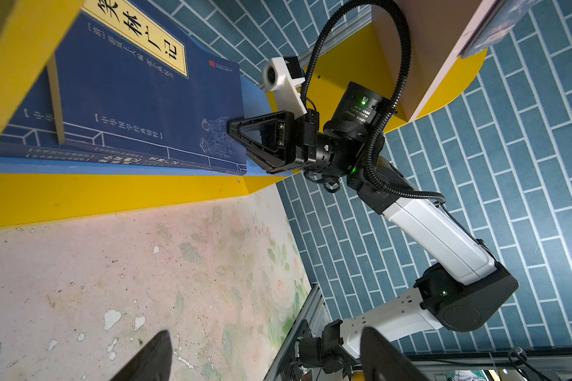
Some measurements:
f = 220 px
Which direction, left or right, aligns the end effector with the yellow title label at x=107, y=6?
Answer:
Left.
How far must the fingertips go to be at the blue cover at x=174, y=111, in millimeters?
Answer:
Roughly 185 mm.
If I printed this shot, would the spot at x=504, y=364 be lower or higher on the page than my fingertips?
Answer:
Lower.
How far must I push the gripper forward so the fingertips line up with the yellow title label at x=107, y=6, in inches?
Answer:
Roughly 5.5 in.
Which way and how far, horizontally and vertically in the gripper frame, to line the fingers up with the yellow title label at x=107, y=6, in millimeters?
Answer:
Left by 107 mm, up by 135 mm.
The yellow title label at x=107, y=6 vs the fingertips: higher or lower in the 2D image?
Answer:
Higher.
